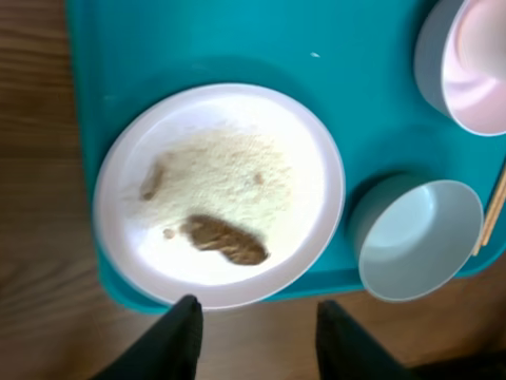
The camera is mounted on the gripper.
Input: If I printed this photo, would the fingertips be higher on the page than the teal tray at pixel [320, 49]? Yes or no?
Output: No.
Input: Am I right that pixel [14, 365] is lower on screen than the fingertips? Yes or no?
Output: Yes.
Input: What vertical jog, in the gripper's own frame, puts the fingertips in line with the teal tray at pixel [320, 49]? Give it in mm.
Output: Up by 56 mm.
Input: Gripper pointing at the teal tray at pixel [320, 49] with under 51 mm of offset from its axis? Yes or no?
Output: No.
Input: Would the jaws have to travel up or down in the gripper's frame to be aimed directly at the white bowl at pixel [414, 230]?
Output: Down.
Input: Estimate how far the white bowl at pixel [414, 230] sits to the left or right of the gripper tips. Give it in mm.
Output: Right by 156 mm.
